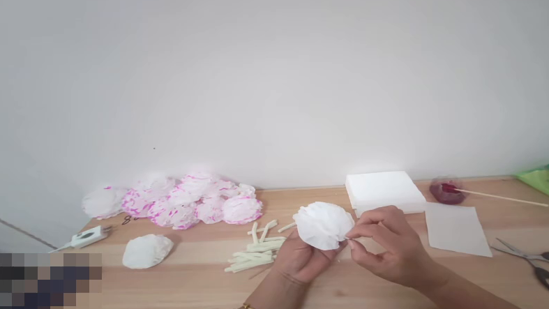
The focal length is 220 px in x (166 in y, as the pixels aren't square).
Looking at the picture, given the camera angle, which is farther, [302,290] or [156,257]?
[156,257]

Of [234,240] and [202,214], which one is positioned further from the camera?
[202,214]

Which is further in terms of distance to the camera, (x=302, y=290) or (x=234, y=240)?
(x=234, y=240)

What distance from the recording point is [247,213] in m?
0.465

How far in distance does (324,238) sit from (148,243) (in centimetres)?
35.1

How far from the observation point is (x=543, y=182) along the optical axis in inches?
15.82

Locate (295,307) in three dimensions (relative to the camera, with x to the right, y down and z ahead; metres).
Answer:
(0.031, 0.284, 0.294)

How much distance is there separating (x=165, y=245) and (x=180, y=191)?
141 millimetres

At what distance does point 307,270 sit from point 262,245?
0.127m

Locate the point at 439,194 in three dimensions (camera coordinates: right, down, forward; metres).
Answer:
(0.348, 0.112, 0.426)

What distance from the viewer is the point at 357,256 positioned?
0.253 metres

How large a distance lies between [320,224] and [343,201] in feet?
0.677

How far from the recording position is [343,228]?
0.287 metres

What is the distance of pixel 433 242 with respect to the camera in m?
0.357

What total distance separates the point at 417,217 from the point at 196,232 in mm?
465

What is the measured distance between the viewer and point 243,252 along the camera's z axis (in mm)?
409

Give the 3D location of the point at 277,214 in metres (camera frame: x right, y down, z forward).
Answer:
(0.009, 0.176, 0.483)

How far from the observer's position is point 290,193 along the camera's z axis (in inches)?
20.96

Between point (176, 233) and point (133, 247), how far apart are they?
8.2cm

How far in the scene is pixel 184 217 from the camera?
0.497 metres

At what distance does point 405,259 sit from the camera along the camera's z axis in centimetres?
23.2
